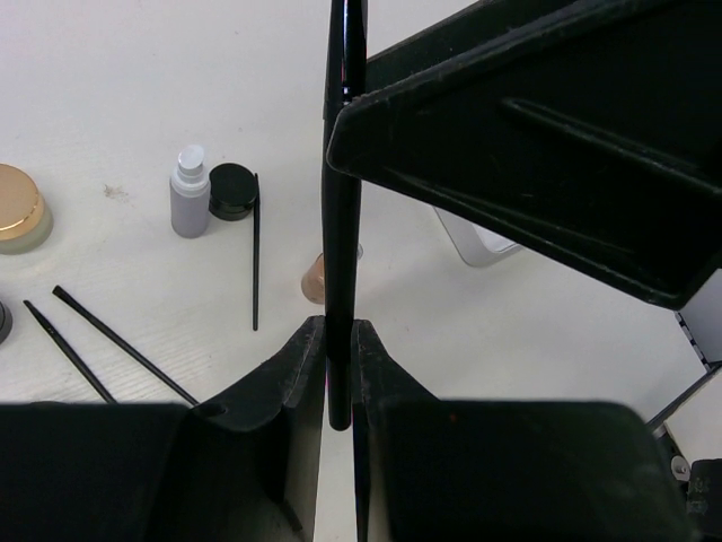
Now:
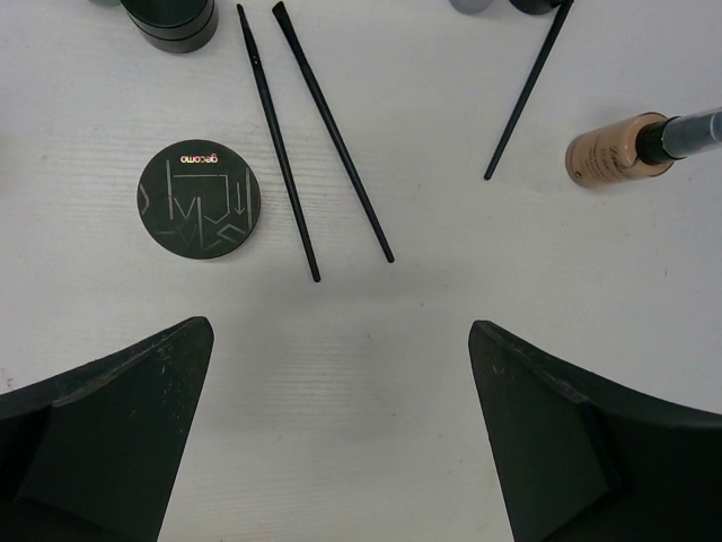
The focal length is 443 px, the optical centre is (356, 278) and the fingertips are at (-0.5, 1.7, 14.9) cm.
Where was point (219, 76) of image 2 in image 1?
[26, 352]
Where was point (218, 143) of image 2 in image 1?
[42, 401]
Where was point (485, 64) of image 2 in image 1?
[221, 261]
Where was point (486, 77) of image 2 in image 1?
[225, 268]
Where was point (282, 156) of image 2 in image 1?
[97, 385]
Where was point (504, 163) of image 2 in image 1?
[263, 314]
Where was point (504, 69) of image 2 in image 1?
[235, 259]
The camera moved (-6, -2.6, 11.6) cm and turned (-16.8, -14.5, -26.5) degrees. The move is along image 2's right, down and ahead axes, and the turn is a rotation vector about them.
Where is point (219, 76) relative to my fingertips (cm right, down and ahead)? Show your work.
Same point in image 1: (26, 352)
Lens distortion: small
Corrected for the turn = (26, 352) rotated by (16.8, 14.5, 26.5) degrees = (194, 108)
Shift in y = 108 − 76 = 32 px
Pixels from centre = 108 − 278 = -170 px
Depth = (focal length × move down − pixels from centre × move ahead) ÷ shift = (443 × (-2.6) − (-170) × 11.6) ÷ 32 = (-1151.8 − (-1972)) ÷ 32 = 820.2 ÷ 32 = 25.6 cm
Right of the camera ≈ -8.0 cm
Down from the camera ≈ -11.8 cm
Offset = (right, down, depth) − fingertips = (-8.0, -11.8, 25.6) − (-0.5, 1.7, 14.9) = (-7.5, -13.5, 10.7) cm
Would closing now pinch that exact spot? no
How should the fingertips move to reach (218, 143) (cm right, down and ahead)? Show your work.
Same point in image 1: (42, 401)
Lens distortion: too large to triangulate
Estimated depth ≈ 22.5 cm
Right of the camera = (x − centre x) × depth ÷ focal length = (218 − 356) × 22.5 ÷ 443 = -7.0 cm
Down from the camera = (y − centre y) × depth ÷ focal length = (143 − 278) × 22.5 ÷ 443 = -6.9 cm
Offset = (right, down, depth) − fingertips = (-7.0, -6.9, 22.5) − (-0.5, 1.7, 14.9) = (-6.5, -8.6, 7.6) cm
Would closing now pinch that exact spot? no
